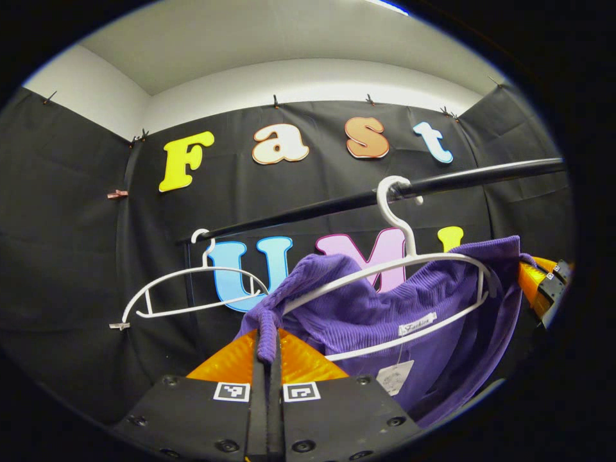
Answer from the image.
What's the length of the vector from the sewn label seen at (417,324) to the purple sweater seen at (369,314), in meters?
Approximately 0.059 m.
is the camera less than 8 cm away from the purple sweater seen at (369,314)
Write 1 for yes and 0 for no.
0
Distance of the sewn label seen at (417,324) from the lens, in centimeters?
Approximately 17.0 cm.
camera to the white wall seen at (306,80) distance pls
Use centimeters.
Approximately 95.1 cm.
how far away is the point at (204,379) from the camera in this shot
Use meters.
Approximately 0.061 m.
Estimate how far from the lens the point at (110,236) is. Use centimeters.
Approximately 62.2 cm.
